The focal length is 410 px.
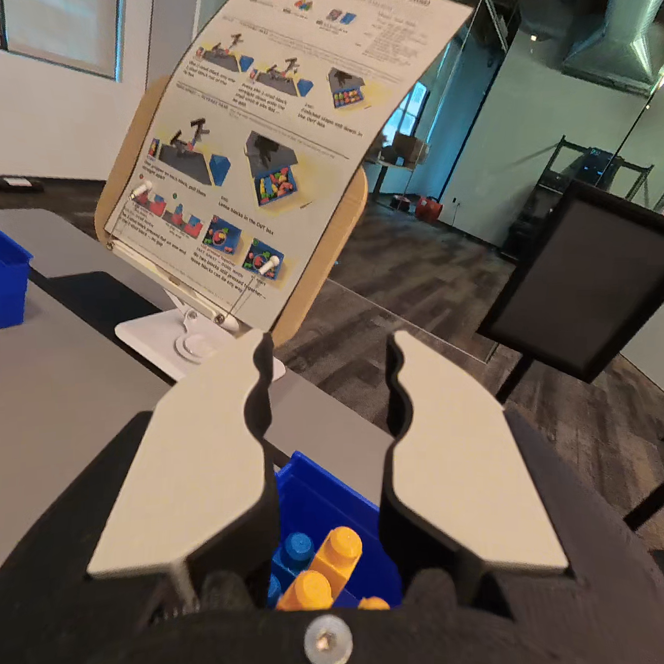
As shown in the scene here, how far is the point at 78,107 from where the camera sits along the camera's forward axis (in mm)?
2954

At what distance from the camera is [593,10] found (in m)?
4.961

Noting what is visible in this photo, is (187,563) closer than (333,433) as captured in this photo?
Yes

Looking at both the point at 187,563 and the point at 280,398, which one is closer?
the point at 187,563

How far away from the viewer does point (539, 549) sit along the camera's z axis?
62mm

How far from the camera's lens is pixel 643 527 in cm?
177.0

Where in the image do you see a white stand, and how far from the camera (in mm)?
(167, 343), 618 mm

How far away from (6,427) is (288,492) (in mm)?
298

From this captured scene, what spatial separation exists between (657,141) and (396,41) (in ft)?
20.314

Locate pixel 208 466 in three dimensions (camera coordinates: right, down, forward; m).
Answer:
(-0.024, 0.027, 0.078)

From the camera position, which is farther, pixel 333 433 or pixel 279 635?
pixel 333 433

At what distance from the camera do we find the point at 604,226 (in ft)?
2.298

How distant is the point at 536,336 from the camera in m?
0.800

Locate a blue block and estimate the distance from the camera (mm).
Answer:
(295, 550), 334 mm

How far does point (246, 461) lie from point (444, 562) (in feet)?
0.131

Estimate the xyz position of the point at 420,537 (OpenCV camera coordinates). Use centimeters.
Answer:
(1.5, 3.5, 6.6)

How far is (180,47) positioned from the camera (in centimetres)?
304.1

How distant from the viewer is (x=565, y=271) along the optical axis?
743 millimetres

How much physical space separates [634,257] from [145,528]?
85.7cm
